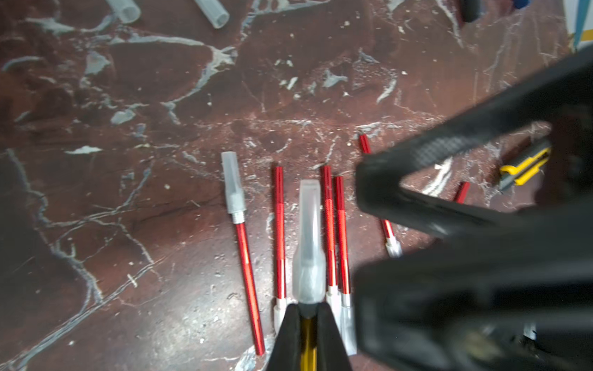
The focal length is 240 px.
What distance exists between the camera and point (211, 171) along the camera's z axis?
0.17m

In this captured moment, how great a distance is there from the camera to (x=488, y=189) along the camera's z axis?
28.7 cm

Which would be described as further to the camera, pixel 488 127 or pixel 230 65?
pixel 230 65

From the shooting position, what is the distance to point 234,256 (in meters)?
0.18

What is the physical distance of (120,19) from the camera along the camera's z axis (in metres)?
0.15

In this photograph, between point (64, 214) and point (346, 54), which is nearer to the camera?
point (64, 214)

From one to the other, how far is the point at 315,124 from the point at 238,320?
155 millimetres

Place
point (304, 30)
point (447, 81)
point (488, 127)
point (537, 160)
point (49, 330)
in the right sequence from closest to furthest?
point (488, 127) → point (49, 330) → point (304, 30) → point (447, 81) → point (537, 160)

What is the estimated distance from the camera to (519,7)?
0.976 feet

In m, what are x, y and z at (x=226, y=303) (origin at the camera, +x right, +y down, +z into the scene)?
(-0.051, 0.080, 0.177)

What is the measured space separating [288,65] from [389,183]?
151 millimetres

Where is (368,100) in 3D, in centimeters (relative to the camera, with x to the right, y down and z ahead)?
(6.8, -7.5, 21.8)

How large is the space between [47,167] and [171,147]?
6.3cm

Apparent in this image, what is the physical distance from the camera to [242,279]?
0.592 ft

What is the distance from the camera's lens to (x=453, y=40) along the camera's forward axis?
0.849 ft

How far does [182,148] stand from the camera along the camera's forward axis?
164 mm

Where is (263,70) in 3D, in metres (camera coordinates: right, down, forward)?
(-0.025, -0.083, 0.182)

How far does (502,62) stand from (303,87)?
0.29 metres

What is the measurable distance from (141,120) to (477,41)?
1.195 ft

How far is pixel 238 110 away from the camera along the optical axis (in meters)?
0.18

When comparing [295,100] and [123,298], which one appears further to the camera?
[295,100]

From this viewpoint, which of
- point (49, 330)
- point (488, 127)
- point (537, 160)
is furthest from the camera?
point (537, 160)

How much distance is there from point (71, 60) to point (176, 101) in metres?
0.06
